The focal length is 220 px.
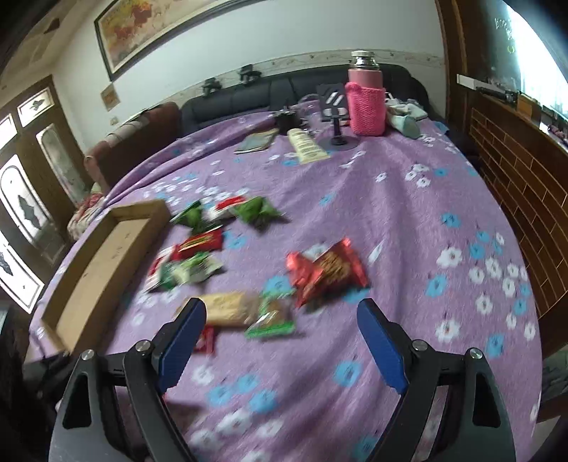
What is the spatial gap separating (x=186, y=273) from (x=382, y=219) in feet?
0.720

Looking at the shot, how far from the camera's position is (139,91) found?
145.9 cm

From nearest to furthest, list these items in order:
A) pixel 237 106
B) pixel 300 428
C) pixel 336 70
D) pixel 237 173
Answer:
pixel 300 428 < pixel 237 173 < pixel 336 70 < pixel 237 106

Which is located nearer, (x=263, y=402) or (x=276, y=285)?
(x=263, y=402)

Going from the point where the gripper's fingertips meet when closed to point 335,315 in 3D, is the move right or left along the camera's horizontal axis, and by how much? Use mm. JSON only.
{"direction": "right", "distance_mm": 44}

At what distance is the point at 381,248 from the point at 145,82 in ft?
7.882

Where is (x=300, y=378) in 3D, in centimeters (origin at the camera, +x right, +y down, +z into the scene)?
(1.4, 10.3, 14.0)

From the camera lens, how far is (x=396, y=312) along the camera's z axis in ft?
0.504

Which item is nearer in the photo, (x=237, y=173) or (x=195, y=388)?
(x=195, y=388)

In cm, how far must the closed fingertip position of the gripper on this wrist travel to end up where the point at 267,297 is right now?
5.5

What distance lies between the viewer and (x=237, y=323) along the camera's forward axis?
0.176 meters

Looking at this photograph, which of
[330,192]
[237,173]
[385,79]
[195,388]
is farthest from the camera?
[385,79]

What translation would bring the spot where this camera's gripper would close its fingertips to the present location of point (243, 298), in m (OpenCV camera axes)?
(-0.035, 0.015, 0.059)

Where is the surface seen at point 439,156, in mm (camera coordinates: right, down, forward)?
(260, -138, 271)

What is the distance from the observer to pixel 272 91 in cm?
119.8

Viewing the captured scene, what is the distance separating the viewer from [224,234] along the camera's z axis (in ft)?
0.917

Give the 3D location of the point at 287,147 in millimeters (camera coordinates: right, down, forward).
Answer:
(11, -190, 418)

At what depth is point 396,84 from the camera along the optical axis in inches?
38.24

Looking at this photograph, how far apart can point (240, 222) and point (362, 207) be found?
157 millimetres

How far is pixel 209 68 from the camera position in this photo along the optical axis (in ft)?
4.241

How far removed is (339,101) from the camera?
337 mm

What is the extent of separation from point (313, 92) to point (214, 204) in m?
1.233

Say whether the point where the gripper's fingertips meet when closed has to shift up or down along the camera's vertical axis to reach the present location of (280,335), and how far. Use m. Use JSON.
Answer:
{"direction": "down", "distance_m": 0.042}

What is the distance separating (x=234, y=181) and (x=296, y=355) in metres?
0.304

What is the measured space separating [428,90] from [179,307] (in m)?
1.849

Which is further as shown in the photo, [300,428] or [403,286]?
[403,286]

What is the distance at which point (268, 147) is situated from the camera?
0.444 m
